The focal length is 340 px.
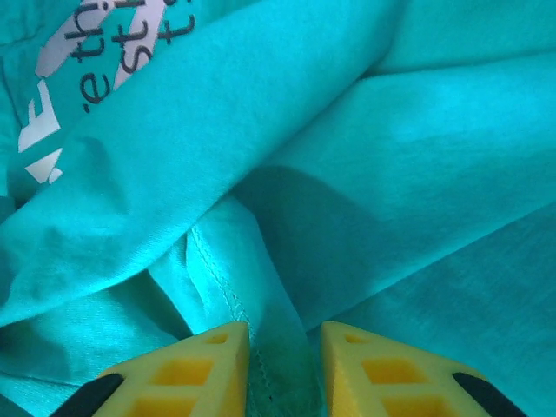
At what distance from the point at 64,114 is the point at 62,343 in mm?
95

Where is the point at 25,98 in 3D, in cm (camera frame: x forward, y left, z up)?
(19.0, 14.3, 6.4)

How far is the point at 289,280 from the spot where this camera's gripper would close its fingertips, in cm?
4.4

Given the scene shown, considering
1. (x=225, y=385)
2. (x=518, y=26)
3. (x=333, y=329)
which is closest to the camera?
(x=225, y=385)

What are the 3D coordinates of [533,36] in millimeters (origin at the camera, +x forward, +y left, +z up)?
(108, -81, 56)

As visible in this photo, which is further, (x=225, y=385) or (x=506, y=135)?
(x=506, y=135)

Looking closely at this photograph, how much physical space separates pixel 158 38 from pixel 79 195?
6.7 centimetres

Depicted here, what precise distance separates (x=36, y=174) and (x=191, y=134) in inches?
4.04

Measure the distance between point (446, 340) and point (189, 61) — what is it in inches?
5.30

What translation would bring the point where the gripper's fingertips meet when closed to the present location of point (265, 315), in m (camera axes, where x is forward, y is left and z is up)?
(0.002, 0.005, 0.006)

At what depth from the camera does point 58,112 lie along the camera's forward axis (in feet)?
0.48

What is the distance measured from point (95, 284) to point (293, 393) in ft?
0.25

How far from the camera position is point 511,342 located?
0.385 feet

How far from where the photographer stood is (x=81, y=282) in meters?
0.12

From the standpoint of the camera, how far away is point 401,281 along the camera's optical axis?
0.421 feet

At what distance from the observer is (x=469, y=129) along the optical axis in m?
0.11

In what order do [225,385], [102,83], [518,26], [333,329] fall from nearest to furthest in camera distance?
[225,385]
[333,329]
[518,26]
[102,83]

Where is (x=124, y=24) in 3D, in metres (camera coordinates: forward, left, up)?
(0.133, 0.061, 0.074)

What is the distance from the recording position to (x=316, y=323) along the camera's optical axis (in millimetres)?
137

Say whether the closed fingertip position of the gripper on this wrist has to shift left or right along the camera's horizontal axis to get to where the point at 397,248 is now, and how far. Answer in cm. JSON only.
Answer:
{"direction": "right", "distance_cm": 4.3}

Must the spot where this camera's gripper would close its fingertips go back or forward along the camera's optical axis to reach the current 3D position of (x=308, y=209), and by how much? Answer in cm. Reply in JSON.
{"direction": "forward", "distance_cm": 4.2}

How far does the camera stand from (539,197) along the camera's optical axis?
11.2cm

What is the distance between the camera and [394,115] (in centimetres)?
11.8

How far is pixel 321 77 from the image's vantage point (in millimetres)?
105

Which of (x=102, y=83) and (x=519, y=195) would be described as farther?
(x=102, y=83)

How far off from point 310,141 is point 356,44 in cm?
3.7

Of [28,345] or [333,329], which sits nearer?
[333,329]
